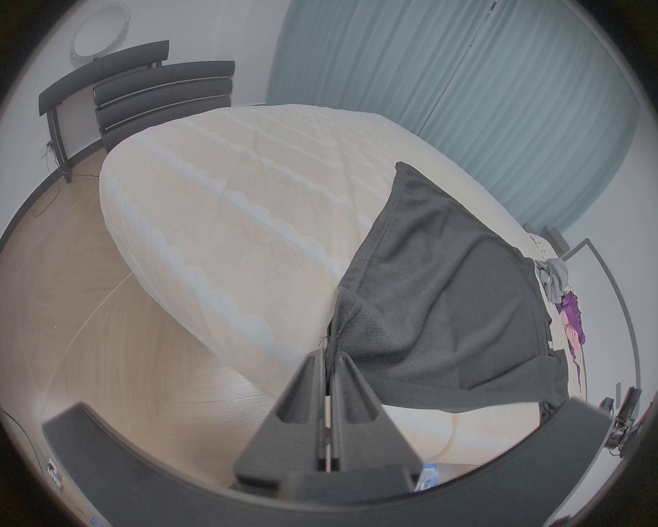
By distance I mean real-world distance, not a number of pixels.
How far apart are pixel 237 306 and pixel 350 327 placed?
2.98 inches

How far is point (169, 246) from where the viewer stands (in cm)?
11.2

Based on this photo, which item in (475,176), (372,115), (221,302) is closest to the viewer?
(221,302)

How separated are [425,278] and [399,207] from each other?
0.118 metres

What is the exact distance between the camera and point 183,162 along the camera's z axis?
0.154 meters

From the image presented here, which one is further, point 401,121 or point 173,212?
point 401,121

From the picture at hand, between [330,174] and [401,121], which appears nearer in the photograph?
[330,174]

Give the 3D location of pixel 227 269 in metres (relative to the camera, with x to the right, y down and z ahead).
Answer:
(-0.073, 0.004, 0.117)

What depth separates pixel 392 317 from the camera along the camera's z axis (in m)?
0.119

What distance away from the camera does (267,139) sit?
235 mm

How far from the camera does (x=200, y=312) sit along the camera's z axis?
110 millimetres

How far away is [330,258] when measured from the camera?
14.7 centimetres

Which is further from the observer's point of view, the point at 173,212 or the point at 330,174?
the point at 330,174

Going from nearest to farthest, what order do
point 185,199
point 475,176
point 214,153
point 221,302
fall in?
point 221,302 → point 185,199 → point 214,153 → point 475,176

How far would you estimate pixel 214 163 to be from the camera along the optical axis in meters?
0.166

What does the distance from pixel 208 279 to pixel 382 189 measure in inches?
9.80

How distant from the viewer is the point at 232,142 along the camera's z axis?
20.2 centimetres

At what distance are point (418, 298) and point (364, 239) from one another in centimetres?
7.7

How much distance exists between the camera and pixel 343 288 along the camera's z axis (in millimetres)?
133

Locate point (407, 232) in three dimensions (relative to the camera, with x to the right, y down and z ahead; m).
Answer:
(0.091, -0.036, 0.191)

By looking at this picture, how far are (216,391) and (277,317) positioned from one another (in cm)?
46.6

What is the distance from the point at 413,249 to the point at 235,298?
17.2 centimetres

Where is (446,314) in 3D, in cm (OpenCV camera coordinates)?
(10.6, 4.6, 13.8)
